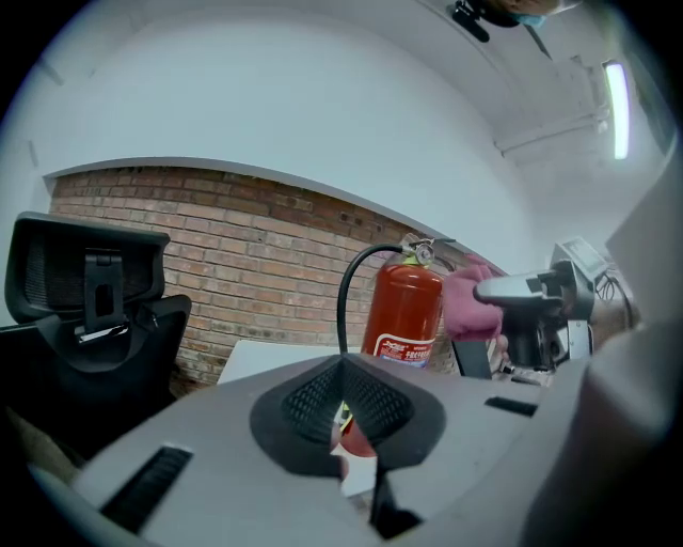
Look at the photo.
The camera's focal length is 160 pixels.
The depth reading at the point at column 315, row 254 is 71 cm.
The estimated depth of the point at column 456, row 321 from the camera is 16 cm.
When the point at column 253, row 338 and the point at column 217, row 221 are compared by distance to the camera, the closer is the point at column 217, row 221.
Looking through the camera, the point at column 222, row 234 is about 57 cm away.
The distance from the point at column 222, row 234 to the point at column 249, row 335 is 45 cm.
